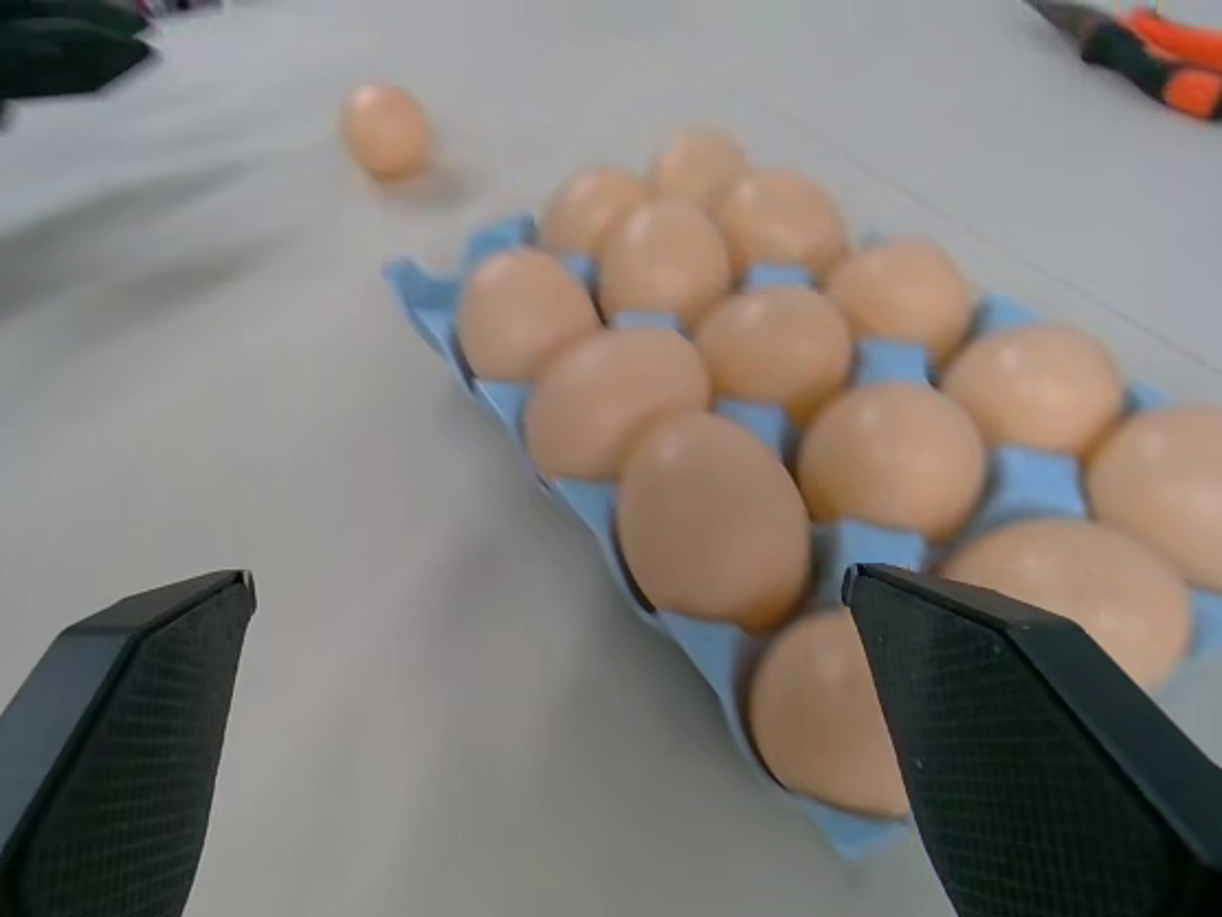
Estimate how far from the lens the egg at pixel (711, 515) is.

18.4 centimetres

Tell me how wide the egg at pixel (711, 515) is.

4.1 centimetres

